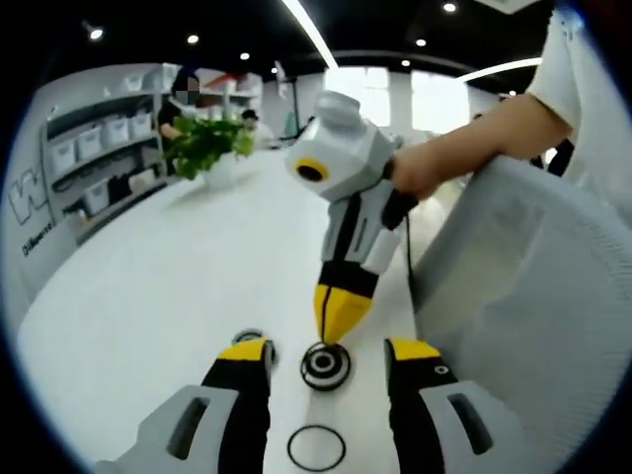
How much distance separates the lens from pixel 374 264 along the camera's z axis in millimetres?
141

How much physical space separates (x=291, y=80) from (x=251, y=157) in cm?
101.0

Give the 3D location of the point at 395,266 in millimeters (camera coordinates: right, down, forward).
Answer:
(103, 34, 283)

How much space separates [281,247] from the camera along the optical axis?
34.1 cm

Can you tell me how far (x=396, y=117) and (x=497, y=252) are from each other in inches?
203.38

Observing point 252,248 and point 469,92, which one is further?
point 469,92

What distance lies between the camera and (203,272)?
11.52 inches

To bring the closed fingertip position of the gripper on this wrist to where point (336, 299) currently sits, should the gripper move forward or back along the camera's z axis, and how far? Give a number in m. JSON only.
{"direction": "forward", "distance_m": 0.036}

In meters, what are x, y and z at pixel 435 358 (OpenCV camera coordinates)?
(0.051, 0.053, 0.074)

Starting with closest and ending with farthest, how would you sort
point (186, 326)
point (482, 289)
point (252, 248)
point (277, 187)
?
point (482, 289) < point (186, 326) < point (252, 248) < point (277, 187)

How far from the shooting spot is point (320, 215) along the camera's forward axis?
434 mm

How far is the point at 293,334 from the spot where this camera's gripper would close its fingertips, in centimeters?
9.8

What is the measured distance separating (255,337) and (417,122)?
5335mm

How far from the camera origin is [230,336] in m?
0.196

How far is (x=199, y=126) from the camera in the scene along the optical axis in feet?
1.871

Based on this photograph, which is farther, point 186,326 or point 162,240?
point 162,240

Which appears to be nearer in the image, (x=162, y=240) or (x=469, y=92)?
(x=162, y=240)

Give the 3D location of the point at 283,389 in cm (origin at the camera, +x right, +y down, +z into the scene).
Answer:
(-3.4, 12.8, 14.8)

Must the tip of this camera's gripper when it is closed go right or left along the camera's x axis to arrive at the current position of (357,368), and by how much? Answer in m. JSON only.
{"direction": "right", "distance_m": 0.028}

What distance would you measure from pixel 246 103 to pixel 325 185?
172.74 inches

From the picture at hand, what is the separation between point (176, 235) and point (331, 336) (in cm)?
44.8

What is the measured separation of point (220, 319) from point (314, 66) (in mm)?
5700

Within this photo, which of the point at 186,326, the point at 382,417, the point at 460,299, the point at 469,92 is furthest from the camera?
the point at 469,92

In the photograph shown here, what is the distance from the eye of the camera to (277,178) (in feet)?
2.449

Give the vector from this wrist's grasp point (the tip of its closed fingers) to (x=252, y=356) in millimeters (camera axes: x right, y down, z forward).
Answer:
(-38, -3, -28)

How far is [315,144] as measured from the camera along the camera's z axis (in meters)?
0.135

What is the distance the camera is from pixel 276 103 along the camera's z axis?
4.143m
